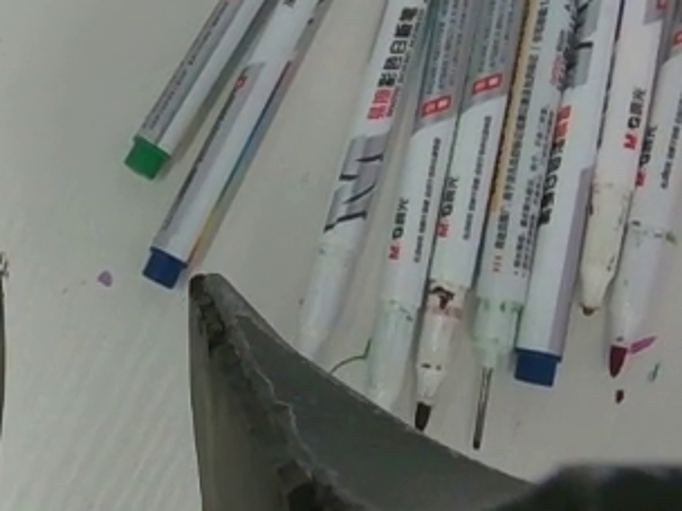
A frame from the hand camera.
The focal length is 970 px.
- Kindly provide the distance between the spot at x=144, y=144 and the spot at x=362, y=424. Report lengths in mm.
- Just about 157 mm.
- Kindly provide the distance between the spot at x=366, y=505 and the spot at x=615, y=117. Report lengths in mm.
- Just about 200 mm.
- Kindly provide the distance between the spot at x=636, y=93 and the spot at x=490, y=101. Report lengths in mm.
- Just about 34 mm.
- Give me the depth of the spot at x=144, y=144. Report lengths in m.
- 0.236 m, roughly.
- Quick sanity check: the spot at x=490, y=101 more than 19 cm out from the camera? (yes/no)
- yes
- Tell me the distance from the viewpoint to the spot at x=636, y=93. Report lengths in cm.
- Approximately 25.1 cm.
